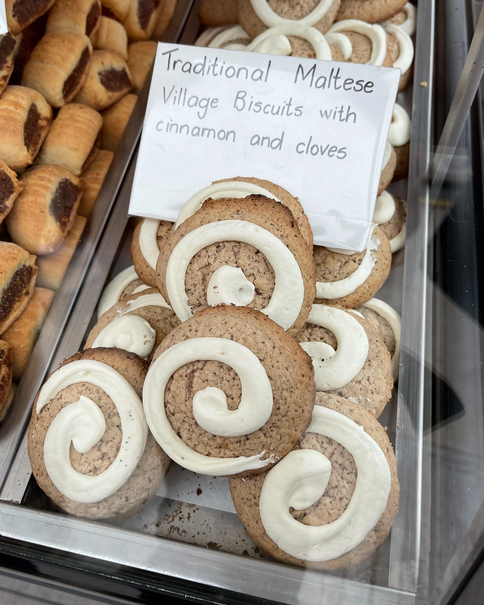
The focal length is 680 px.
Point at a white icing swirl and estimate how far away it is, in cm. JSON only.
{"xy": [313, 484], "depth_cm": 32.1}
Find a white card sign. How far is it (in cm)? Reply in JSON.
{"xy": [267, 133], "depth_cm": 41.6}
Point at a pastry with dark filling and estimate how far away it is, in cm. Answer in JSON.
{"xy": [44, 209], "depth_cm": 43.8}
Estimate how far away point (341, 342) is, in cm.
37.3
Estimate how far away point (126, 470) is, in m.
0.334
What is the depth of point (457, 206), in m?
0.442
